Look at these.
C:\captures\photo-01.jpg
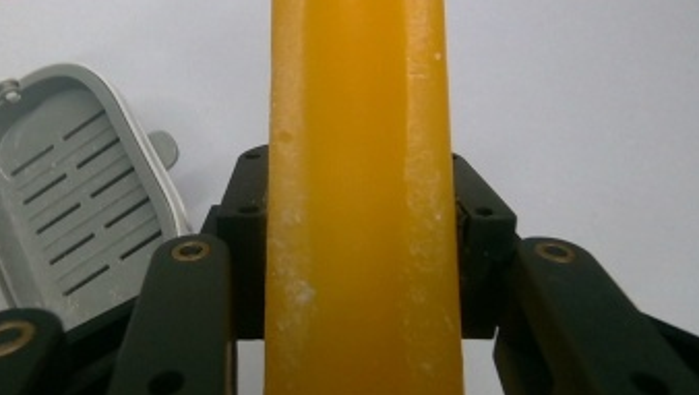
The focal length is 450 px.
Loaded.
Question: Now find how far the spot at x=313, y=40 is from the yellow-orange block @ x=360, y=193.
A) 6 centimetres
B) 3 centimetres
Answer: B

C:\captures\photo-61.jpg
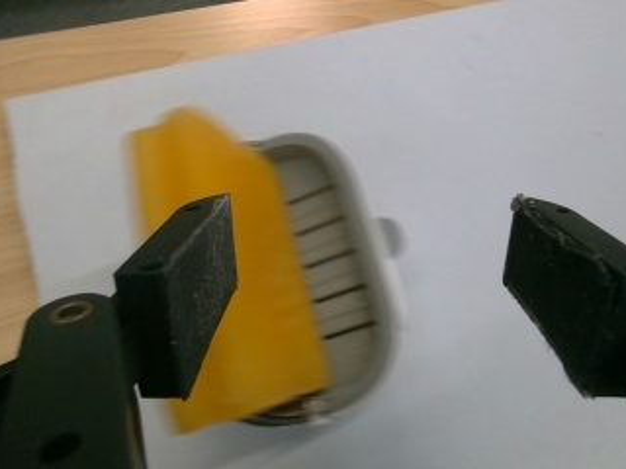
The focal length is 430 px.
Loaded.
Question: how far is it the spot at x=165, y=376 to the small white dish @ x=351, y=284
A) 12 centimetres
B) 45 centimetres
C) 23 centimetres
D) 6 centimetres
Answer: A

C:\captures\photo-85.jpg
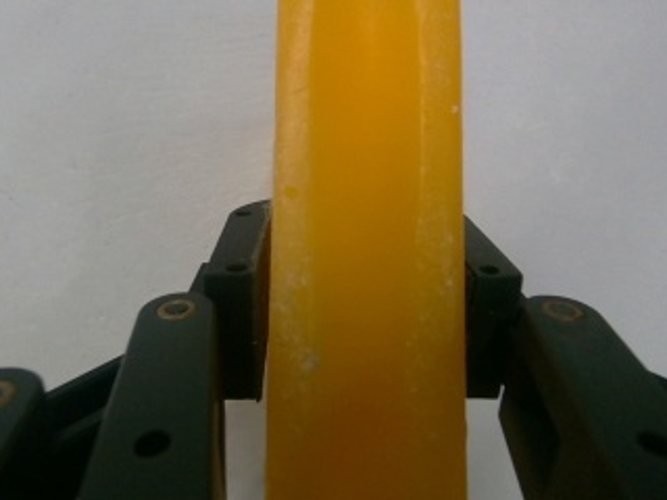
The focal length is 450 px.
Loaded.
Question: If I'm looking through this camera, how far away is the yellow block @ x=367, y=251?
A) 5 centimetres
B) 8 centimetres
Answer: B

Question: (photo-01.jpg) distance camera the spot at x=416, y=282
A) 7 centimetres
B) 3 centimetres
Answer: A

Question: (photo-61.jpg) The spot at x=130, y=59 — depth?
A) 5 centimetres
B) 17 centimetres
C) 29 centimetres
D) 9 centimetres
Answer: C

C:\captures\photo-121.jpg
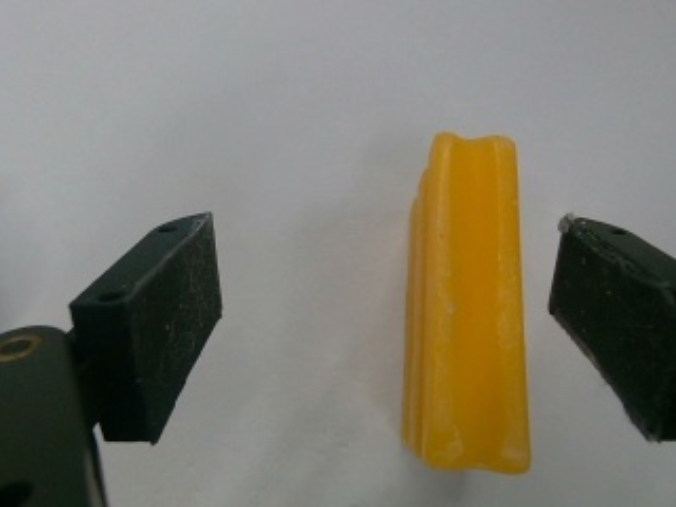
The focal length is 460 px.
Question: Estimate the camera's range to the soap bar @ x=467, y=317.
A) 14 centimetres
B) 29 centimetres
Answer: A

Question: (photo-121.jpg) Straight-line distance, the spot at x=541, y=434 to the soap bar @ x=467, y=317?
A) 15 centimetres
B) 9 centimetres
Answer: B

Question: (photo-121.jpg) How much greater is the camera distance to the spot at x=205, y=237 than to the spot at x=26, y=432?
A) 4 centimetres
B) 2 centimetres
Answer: A

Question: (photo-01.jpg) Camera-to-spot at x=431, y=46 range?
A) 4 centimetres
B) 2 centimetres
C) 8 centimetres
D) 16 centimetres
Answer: C

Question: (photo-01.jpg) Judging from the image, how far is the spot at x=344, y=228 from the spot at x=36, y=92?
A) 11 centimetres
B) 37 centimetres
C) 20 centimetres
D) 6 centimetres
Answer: C

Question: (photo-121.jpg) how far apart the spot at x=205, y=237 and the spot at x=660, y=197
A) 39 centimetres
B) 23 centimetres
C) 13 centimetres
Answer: B

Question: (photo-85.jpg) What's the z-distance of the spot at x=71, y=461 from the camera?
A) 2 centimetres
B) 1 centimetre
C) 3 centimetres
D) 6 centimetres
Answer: D

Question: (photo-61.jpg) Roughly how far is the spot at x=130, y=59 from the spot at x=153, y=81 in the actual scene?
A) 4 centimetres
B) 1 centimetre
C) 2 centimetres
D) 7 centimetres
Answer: A

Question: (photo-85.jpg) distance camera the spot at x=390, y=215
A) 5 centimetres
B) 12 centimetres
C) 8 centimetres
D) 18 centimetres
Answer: C

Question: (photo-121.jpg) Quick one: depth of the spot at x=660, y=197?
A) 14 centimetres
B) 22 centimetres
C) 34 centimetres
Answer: B

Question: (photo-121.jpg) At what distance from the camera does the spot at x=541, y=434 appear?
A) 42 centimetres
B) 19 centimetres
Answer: B

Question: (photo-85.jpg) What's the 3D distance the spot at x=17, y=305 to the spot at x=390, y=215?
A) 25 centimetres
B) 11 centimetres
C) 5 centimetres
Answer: B

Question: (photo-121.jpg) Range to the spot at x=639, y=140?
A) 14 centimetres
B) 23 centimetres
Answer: B

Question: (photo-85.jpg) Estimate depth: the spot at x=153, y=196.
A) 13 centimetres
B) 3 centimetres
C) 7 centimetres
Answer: A

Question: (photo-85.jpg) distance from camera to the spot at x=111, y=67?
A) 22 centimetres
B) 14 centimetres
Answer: B

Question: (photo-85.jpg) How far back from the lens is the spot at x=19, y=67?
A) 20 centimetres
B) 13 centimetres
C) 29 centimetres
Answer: B

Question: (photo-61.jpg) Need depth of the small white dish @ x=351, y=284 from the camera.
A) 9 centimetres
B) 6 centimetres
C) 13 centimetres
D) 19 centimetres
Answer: D

